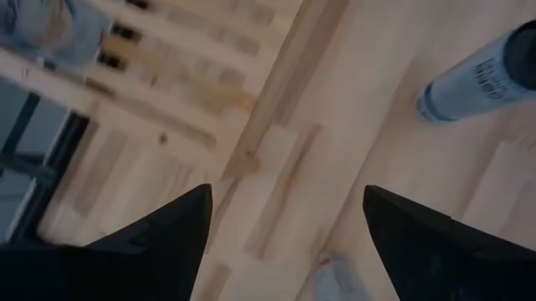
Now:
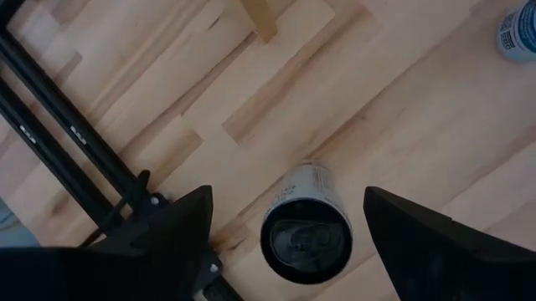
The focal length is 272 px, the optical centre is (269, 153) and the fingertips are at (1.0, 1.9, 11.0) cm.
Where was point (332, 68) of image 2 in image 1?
[312, 175]
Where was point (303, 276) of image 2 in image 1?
out of view
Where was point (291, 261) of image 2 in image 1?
out of view
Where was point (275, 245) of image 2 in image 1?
out of view
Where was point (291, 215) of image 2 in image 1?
out of view
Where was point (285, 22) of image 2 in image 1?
[262, 154]
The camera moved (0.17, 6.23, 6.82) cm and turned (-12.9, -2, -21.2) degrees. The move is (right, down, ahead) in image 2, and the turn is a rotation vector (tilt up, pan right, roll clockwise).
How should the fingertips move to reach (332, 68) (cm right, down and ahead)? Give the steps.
Same point in image 1: (312, 175)
Lens distortion: small
Corrected for the turn = (312, 175) rotated by (12.9, 2, 21.2) degrees = (322, 131)
Shift in y = 131 - 68 = 63 px
Pixels from centre = 131 - 153 = -22 px
Depth = (focal length * move down - pixels from centre * move ahead) / shift = (272 * 6.23 - (-22) * 6.82) / 63 = (1694.56 - (-150.04)) / 63 = 1844.6 / 63 = 29.3 cm
Right of the camera = (x - centre x) * depth / focal length = (332 - 269) * 29.3 / 272 = 6.8 cm
Down from the camera = (y - centre y) * depth / focal length = (68 - 153) * 29.3 / 272 = -9.2 cm
Offset = (right, down, depth) - fingertips = (6.8, -9.2, 29.3) - (1.0, 1.9, 11.0) = (5.8, -11.1, 18.3) cm
Between the fingers? no
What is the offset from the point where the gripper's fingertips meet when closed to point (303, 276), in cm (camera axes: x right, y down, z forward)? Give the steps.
Same point in image 1: out of view, so can't triangulate
Depth by eye: about 16.5 cm
Right of the camera = (x - centre x) * depth / focal length = (303 - 269) * 16.5 / 272 = 2.1 cm
Down from the camera = (y - centre y) * depth / focal length = (276 - 153) * 16.5 / 272 = 7.5 cm
Offset = (right, down, depth) - fingertips = (2.1, 7.5, 16.5) - (1.0, 1.9, 11.0) = (1.1, 5.6, 5.5) cm
Between the fingers? no
